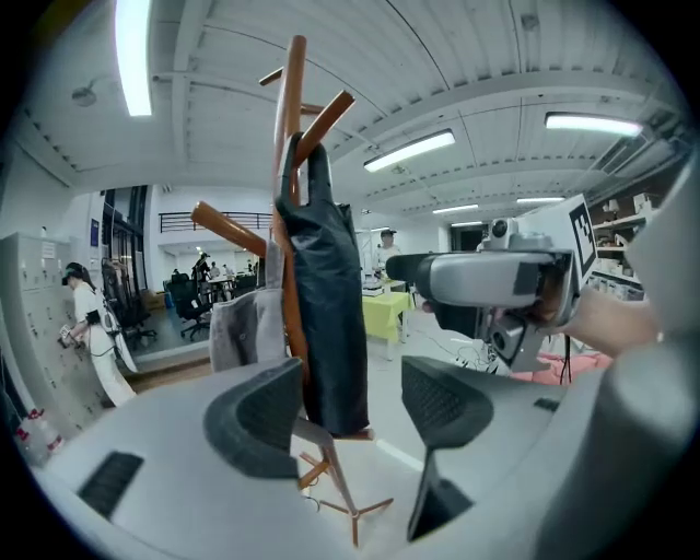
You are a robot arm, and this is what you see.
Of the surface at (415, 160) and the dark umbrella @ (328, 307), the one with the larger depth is the surface at (415, 160).
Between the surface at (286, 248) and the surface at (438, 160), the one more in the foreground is the surface at (286, 248).
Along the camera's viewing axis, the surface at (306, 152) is 13.6 cm out.
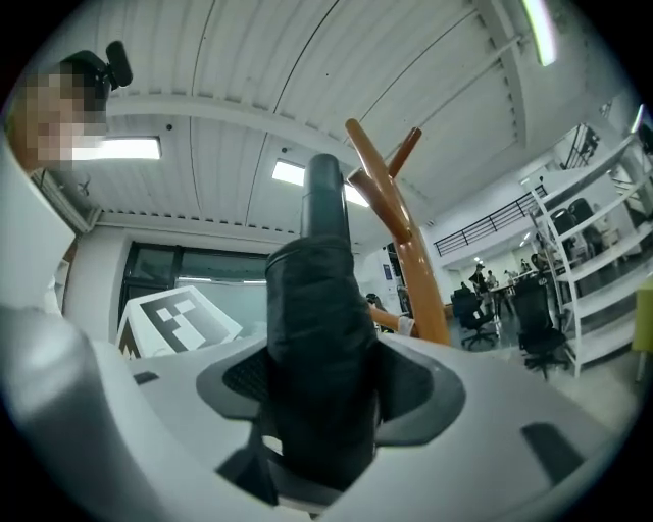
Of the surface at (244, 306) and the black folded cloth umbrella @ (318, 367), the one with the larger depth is the surface at (244, 306).
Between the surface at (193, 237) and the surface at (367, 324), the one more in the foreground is the surface at (367, 324).
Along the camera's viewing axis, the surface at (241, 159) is 128.8 cm out.
